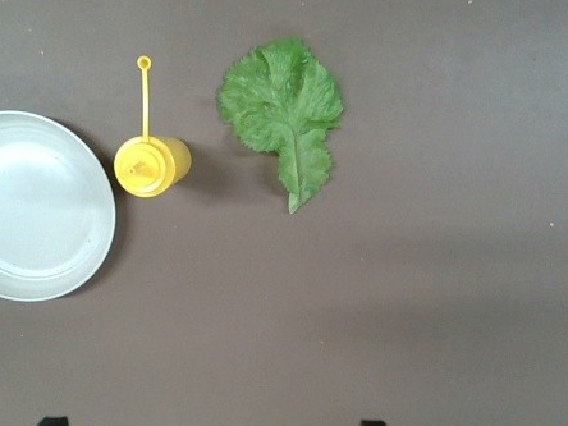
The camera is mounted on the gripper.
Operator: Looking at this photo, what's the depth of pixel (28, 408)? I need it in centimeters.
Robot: 55.0 centimeters.
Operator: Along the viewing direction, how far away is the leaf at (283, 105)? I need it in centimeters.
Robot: 50.7 centimeters.
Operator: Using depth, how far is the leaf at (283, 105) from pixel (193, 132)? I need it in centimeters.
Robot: 9.7 centimeters.
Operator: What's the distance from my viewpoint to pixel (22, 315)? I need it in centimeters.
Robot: 53.4 centimeters.
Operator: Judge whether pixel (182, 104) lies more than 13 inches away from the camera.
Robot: Yes.
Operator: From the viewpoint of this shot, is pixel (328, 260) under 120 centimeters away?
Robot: Yes.
